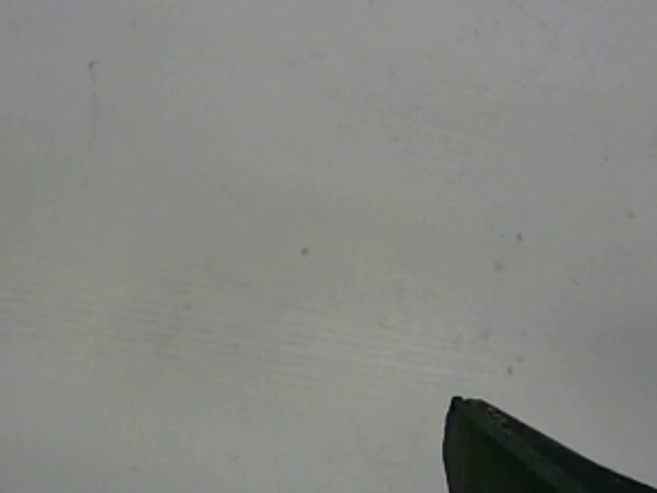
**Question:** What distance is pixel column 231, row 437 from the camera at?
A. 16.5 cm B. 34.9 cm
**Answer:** B.

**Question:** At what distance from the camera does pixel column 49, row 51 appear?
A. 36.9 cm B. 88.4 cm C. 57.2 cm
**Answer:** A.

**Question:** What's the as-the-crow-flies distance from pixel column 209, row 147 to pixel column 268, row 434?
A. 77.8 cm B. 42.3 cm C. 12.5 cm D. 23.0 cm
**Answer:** C.

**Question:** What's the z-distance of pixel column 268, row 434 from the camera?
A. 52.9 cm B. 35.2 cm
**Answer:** B.

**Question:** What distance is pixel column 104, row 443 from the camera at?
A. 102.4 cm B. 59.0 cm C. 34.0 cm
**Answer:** C.

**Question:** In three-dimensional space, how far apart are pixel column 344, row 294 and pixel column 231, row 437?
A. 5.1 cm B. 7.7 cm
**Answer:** B.

